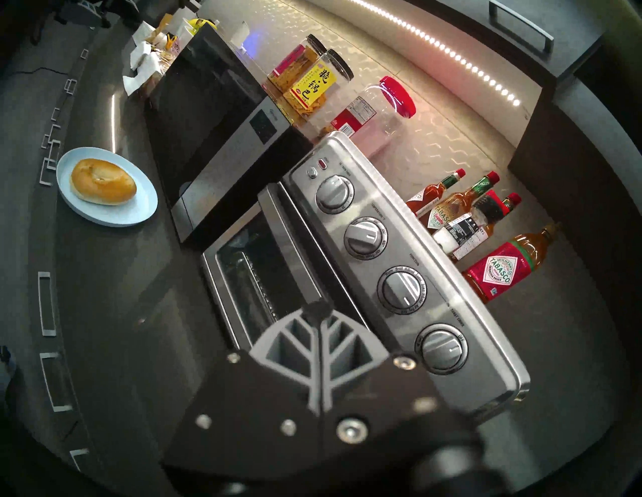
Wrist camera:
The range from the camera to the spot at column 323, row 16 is 861 millimetres.
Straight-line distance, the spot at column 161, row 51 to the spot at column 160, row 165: 572 millimetres.
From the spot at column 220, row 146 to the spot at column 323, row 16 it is 902 millimetres.
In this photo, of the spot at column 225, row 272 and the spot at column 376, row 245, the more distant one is the spot at column 225, row 272.
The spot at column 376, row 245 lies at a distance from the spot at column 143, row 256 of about 360 millimetres.
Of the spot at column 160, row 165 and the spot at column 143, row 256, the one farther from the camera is the spot at column 160, row 165.
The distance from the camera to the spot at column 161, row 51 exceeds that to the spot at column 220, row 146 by 301 millimetres.
